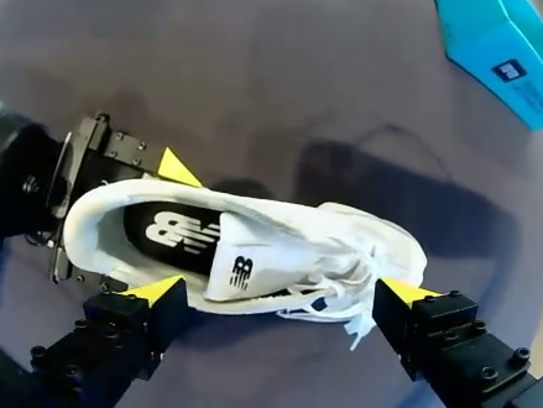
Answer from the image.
How far off is the point at x=238, y=119 from whoever took this picture in centimeters? Tell me briefly. Answer: 23.5 centimetres.
From the point at x=304, y=231, how far is the point at x=238, y=119 in centimeters? Tell me briefly. Answer: Best guess: 14.3 centimetres.
Give me the range from the camera to the point at x=473, y=35. [centimeters] Tell me briefly. Answer: 23.5 centimetres or so.
How far off is the point at x=182, y=63 from the point at x=312, y=272 in centimeters? Tell me briefly. Answer: About 22.6 centimetres, straight-line.
